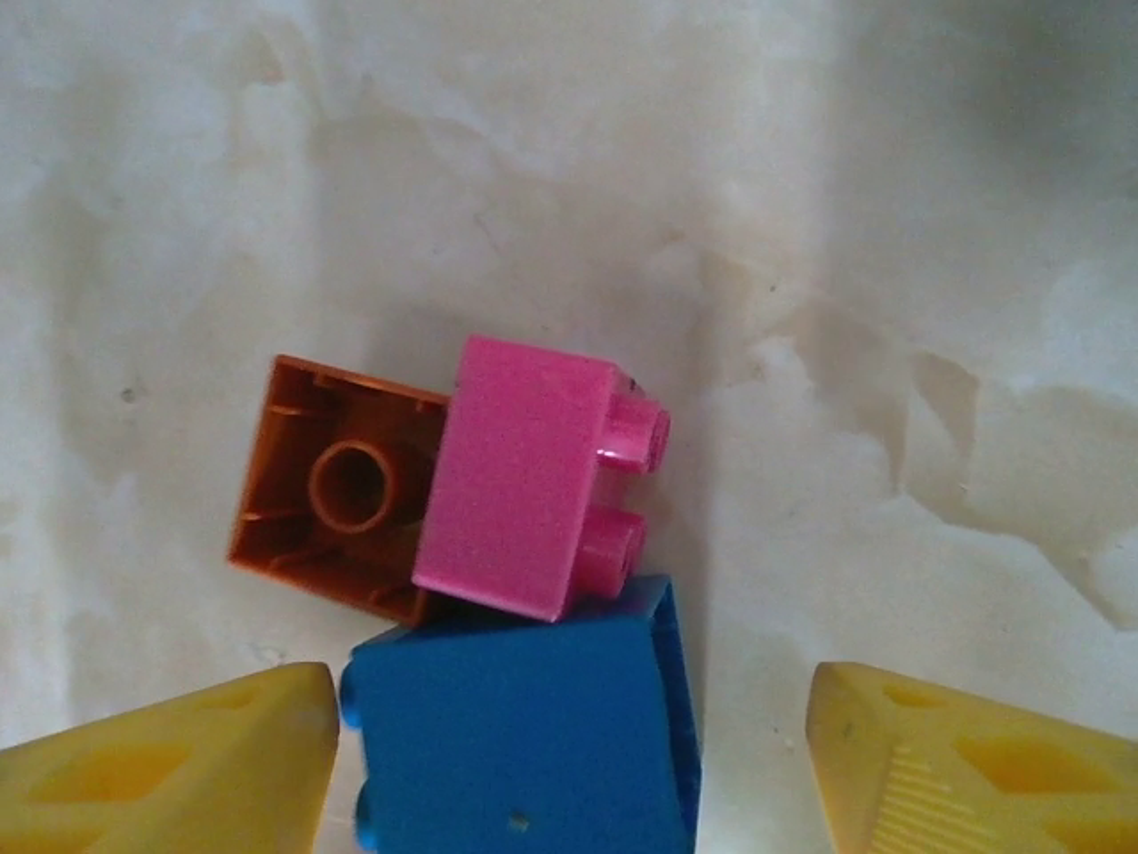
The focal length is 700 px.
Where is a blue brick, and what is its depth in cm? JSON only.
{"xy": [523, 739], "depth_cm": 8.3}
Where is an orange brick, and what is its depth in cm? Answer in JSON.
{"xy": [340, 479], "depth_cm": 10.4}
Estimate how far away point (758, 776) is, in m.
0.106
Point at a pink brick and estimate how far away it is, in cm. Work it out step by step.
Pixel: (534, 479)
Edges: (511, 612), (575, 354)
Apparent size = √((575 - 511)² + (612 - 354)²) = 266 px
Actual size ≈ 3.1 cm
Depth = focal length × actual size / apparent size = 700 × 3.1 / 266 = 8.2 cm
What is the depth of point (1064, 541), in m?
0.098
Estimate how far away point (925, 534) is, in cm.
10.2
